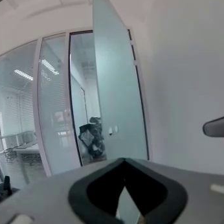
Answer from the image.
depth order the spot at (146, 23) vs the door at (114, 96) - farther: The spot at (146, 23).
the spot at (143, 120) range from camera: 113.2 centimetres.
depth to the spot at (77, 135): 108.7 centimetres.
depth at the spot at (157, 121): 112.3 centimetres.
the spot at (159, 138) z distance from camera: 111.7 centimetres.
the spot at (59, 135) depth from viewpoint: 105.0 centimetres.
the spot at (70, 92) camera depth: 108.3 centimetres.
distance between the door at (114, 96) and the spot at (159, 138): 91.1 centimetres.
